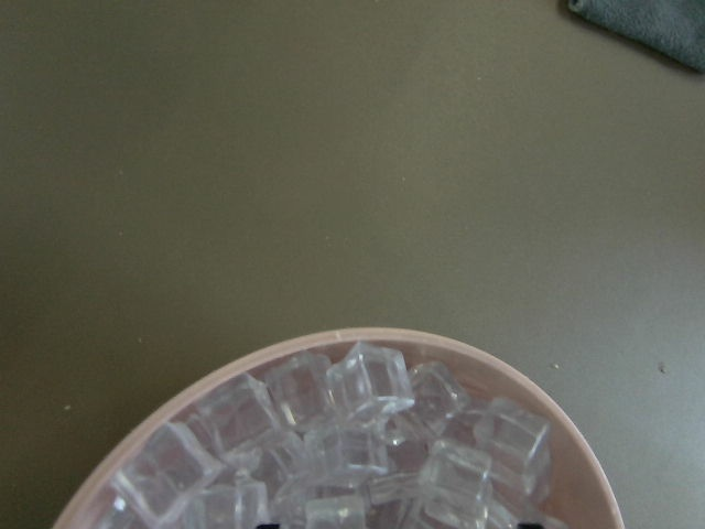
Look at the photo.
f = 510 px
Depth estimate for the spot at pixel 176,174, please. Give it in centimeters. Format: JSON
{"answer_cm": 23.8}
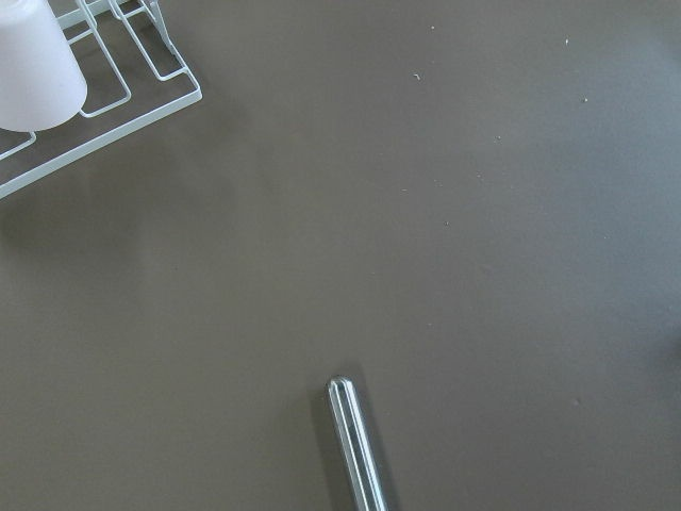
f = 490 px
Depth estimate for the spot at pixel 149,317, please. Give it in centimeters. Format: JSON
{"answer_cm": 39.9}
